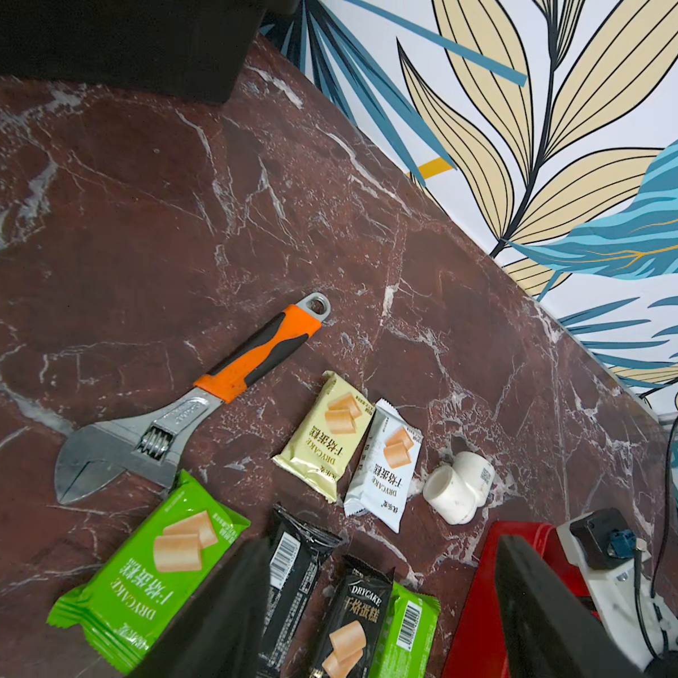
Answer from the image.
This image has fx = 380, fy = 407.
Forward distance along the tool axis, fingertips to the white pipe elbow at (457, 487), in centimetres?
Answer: 16.8
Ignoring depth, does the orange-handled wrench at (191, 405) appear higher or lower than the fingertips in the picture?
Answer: Higher
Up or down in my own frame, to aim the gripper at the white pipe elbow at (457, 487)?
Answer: down
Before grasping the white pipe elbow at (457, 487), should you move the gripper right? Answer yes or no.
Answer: Yes
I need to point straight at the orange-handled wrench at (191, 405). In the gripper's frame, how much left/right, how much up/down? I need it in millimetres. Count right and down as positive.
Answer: [-117, 54]
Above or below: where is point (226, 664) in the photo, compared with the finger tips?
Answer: Below
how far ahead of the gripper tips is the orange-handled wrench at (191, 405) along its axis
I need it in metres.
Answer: 0.130
